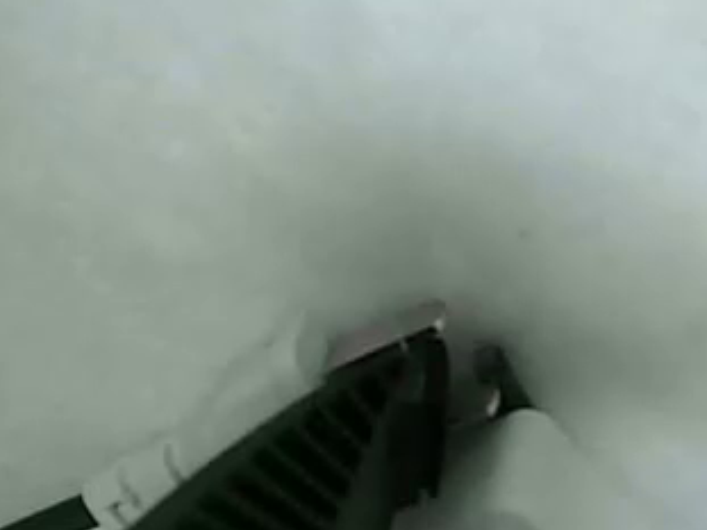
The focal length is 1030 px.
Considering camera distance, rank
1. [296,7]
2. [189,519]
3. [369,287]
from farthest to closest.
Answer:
[369,287] → [296,7] → [189,519]

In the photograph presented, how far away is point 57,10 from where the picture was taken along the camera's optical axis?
0.13 meters

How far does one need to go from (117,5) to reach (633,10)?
0.200ft

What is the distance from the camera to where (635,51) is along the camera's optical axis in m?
0.12

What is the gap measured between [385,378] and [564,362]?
0.04 meters

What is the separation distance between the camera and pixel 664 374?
0.498 ft

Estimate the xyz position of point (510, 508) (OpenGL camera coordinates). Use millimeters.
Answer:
(18, -28, -121)

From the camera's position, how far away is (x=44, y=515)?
0.18 m

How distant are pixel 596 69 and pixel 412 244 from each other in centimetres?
3.6

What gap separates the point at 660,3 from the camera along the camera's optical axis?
118 mm

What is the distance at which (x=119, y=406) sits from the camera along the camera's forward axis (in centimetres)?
16.6

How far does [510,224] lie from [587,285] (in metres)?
0.01

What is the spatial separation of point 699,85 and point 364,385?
5.5 cm

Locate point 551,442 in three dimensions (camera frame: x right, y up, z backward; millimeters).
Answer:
(26, -24, -136)

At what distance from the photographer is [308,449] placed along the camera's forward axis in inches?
4.38

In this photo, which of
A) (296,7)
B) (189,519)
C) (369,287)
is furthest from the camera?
(369,287)

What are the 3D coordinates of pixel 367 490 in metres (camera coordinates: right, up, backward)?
(0.002, -0.024, -0.112)

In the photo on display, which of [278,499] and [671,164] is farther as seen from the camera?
[671,164]

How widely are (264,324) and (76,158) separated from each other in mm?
35

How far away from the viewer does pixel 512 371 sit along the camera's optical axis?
15.4 centimetres

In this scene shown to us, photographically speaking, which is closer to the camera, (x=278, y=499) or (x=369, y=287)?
(x=278, y=499)

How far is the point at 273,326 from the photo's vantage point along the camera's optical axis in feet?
0.50
